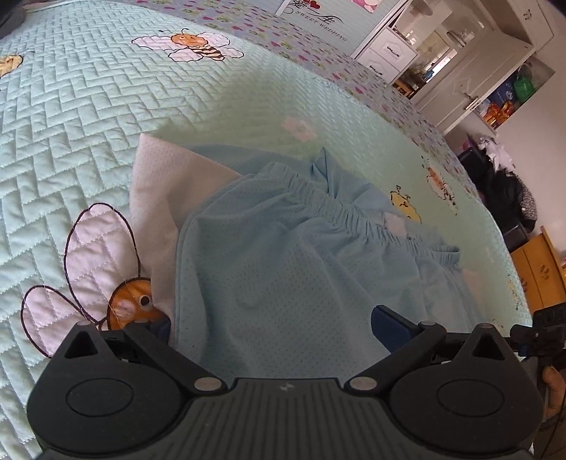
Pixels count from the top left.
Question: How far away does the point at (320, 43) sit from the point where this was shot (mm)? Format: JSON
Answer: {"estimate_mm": 781}

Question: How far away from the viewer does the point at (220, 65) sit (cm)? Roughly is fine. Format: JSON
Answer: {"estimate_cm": 29}

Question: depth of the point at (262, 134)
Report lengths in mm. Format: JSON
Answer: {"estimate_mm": 242}

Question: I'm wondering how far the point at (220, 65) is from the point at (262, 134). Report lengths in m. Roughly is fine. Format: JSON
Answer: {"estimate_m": 0.15}

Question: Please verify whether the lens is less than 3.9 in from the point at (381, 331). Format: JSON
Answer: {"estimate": false}

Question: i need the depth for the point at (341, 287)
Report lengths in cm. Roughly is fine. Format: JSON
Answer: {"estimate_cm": 18}

